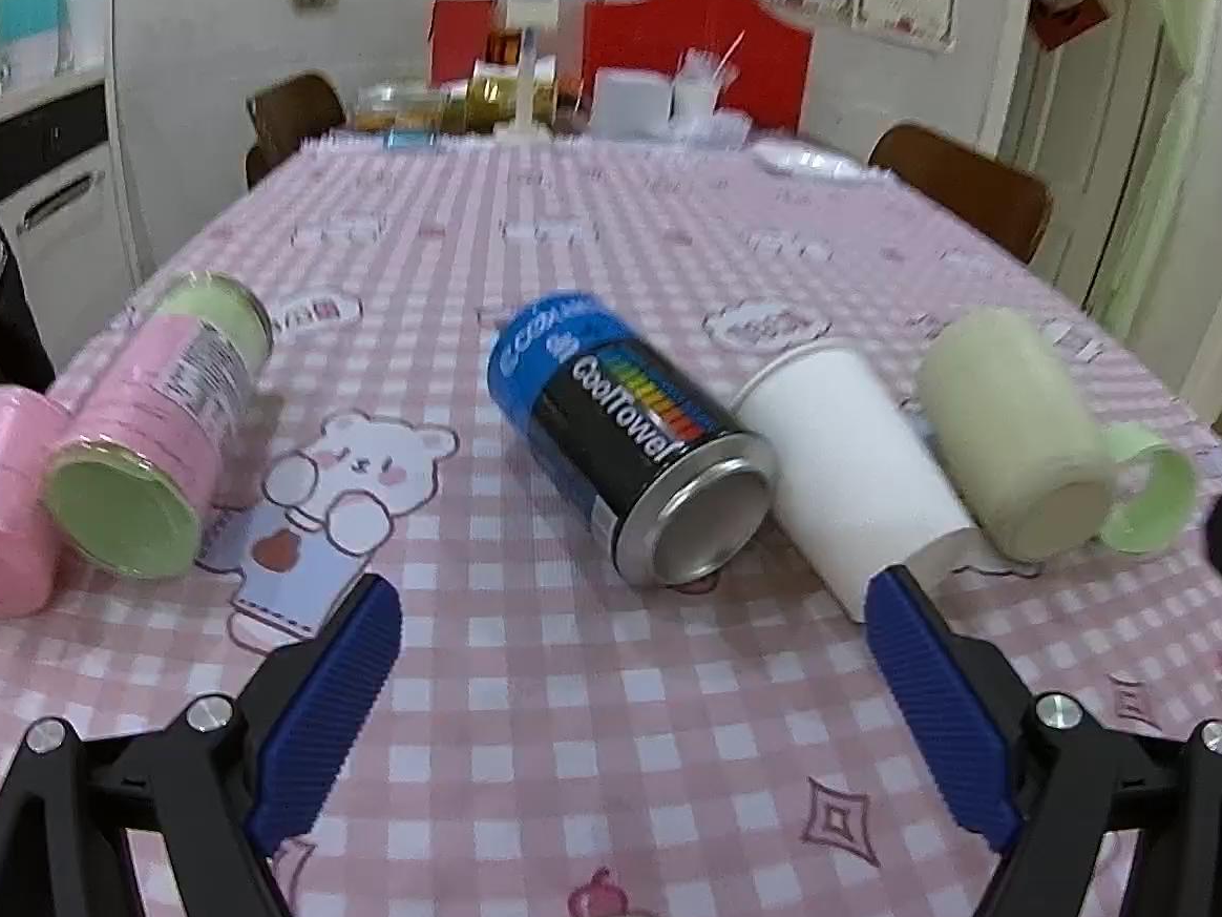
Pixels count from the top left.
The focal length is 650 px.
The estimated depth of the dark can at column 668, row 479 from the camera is 187 mm.
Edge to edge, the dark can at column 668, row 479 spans 57 mm.
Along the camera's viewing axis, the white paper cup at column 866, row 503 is 199 mm out.
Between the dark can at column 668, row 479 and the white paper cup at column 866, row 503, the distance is 67 mm.
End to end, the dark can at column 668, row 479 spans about 122 mm.
